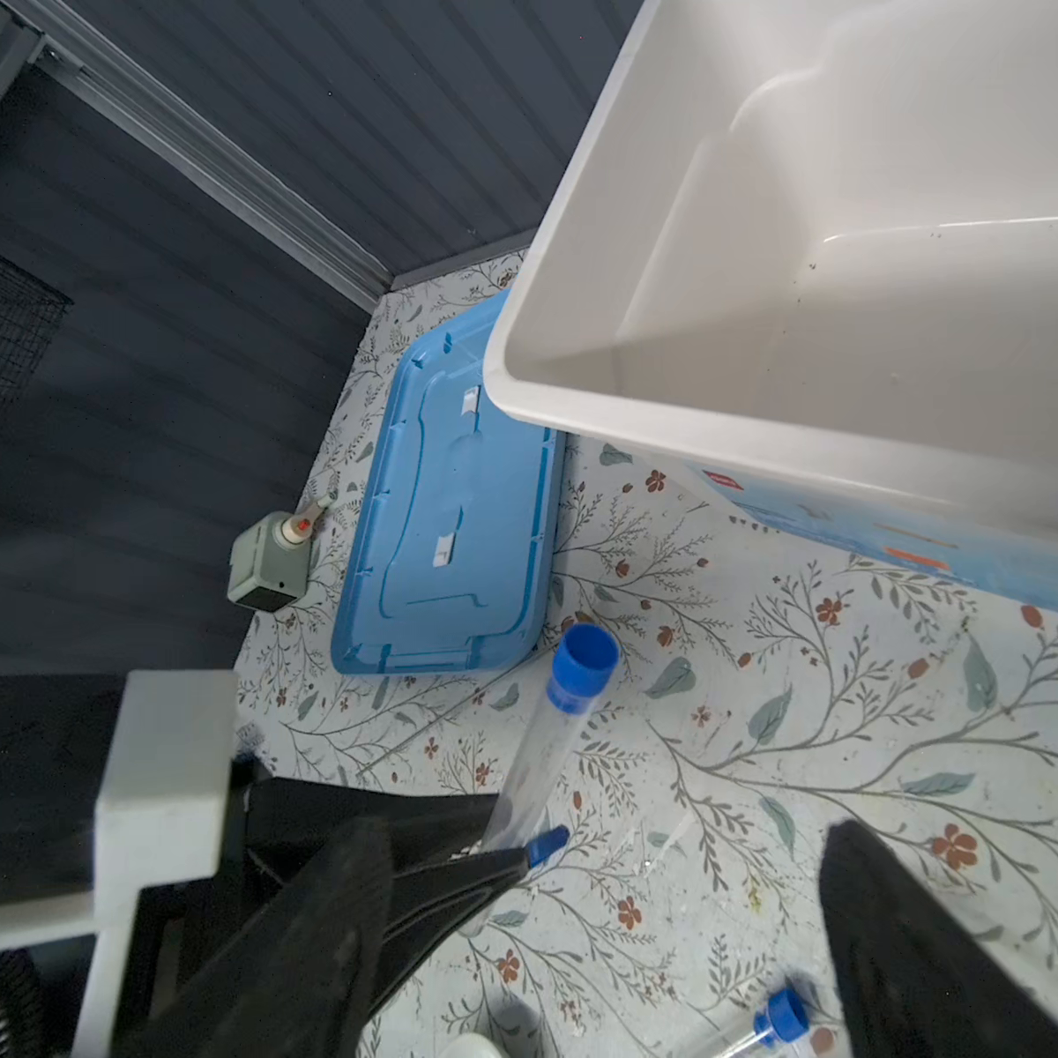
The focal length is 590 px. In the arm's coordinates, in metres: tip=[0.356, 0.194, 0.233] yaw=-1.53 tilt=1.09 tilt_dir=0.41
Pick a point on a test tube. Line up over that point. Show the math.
Test tube: at (586, 655)
Where the gripper would land: (890, 858)
Gap right in the image ≈ -0.025 m
Gap up in the image ≈ 0.042 m
Image right, in the arm's axes = (cos(yaw), sin(yaw)) = (cos(-1.53), sin(-1.53)) = (0.041, -0.999)
Image up, in the arm's axes = (-sin(yaw), cos(yaw)) = (0.999, 0.041)
Move = gap right · image right + gap up · image up = -0.025 · (0.041, -0.999) + 0.042 · (0.999, 0.041) = (0.041, 0.027) m
Target = tip + move = (0.356, 0.194) + (0.041, 0.027) = (0.397, 0.221) m
Distance to move = √(0.041² + 0.027²) = 0.049 m
Lined up to begin with (within 0.02 m)? 0.049 ≥ 0.02, so no
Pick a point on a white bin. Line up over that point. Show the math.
White bin: at (1033, 280)
Where the gripper would land: (890, 858)
Gap right in the image ≈ 0.126 m
Gap up in the image ≈ 0.236 m
Image right, in the arm's axes = (cos(yaw), sin(yaw)) = (cos(-1.53), sin(-1.53)) = (0.041, -0.999)
Image up, in the arm's axes = (-sin(yaw), cos(yaw)) = (0.999, 0.041)
Move = gap right · image right + gap up · image up = 0.126 · (0.041, -0.999) + 0.236 · (0.999, 0.041) = (0.241, -0.116) m
Target = tip + move = (0.356, 0.194) + (0.241, -0.116) = (0.597, 0.078) m
Distance to move = √(0.241² + (-0.116)²) = 0.267 m
Lined up to begin with (within 0.02 m)? 0.267 ≥ 0.02, so no
